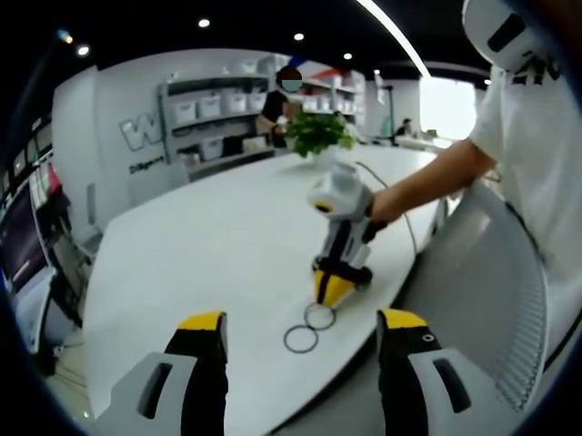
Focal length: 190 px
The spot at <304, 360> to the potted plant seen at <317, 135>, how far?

They're about 0.895 m apart.

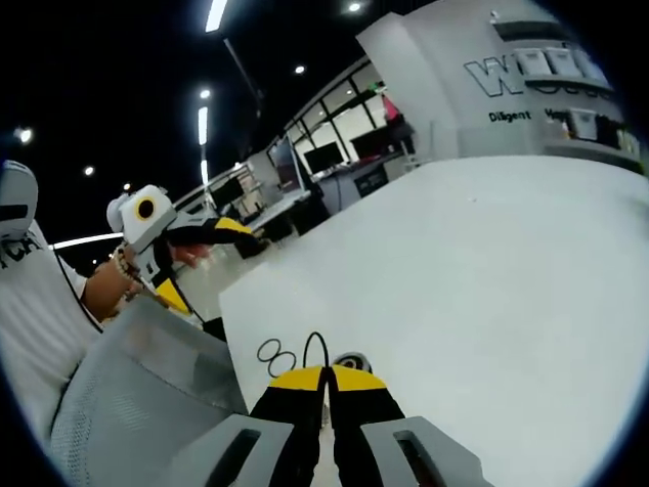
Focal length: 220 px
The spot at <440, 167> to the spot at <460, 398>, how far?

They're about 0.963 m apart.

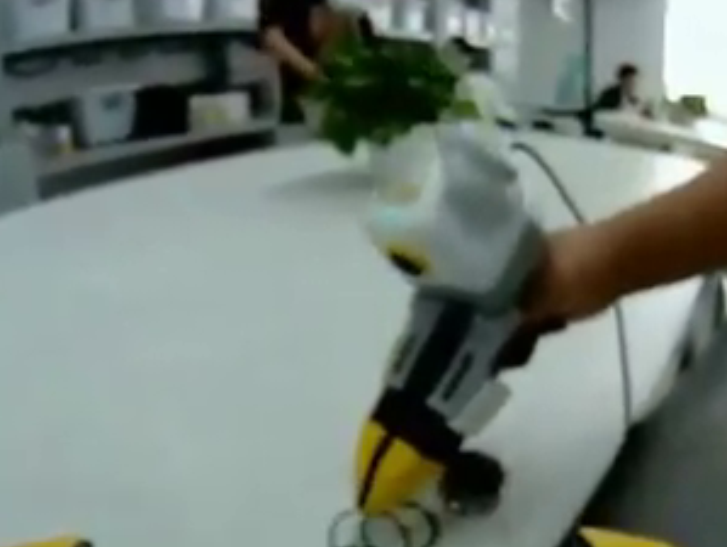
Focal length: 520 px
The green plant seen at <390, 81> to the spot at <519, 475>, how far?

They're about 0.754 m apart.

